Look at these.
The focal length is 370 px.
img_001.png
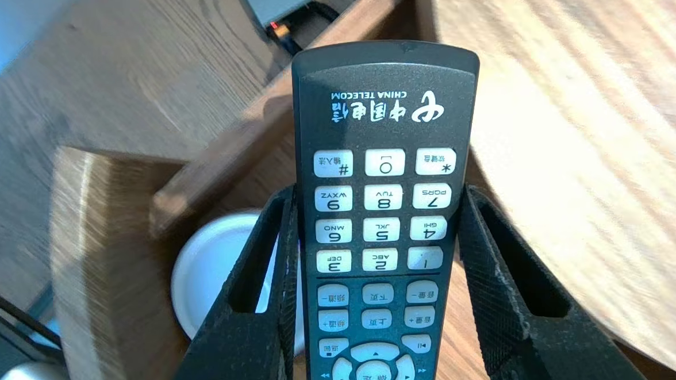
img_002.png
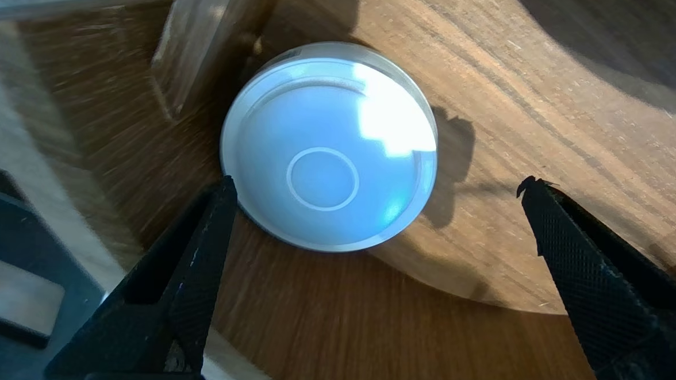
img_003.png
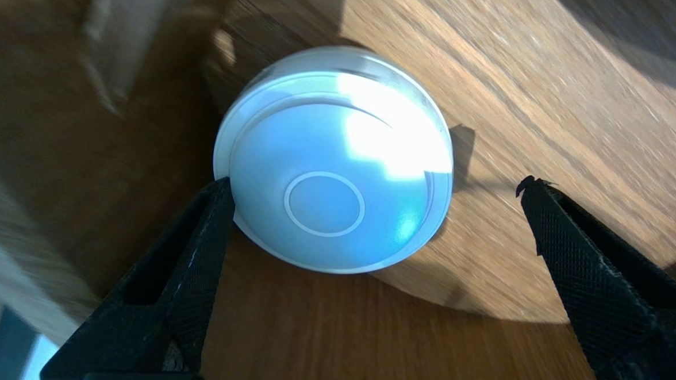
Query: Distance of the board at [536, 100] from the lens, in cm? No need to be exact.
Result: 16 centimetres
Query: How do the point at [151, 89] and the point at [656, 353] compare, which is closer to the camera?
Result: the point at [656, 353]
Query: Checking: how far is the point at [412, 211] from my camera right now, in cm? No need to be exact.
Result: 11 centimetres
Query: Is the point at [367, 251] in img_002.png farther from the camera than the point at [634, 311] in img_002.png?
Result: yep
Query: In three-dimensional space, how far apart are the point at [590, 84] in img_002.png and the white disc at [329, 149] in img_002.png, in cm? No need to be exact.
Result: 12 centimetres
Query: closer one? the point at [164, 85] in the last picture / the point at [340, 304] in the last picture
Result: the point at [164, 85] in the last picture
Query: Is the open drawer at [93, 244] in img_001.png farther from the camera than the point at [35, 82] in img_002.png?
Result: yep
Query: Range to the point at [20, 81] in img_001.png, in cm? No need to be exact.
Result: 70 centimetres
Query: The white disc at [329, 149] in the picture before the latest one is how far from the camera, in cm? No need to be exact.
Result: 12 centimetres
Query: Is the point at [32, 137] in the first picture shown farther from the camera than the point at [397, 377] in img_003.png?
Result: yep
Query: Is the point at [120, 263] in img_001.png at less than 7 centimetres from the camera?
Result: nope
